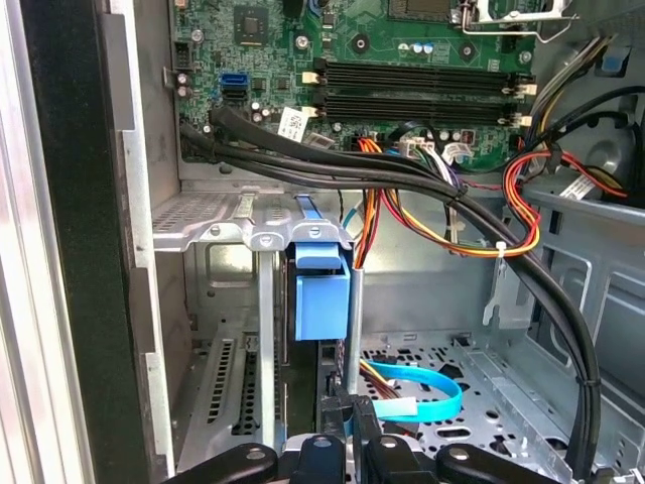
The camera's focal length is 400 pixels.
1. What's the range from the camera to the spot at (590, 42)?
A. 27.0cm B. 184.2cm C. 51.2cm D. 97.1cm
A.
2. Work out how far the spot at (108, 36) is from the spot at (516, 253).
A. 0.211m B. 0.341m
A.
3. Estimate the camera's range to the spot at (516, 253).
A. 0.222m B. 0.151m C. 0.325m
A.
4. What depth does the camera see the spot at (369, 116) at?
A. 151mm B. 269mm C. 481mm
B.
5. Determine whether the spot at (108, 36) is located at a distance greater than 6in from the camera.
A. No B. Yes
A.
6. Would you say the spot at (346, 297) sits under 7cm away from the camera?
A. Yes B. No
B.
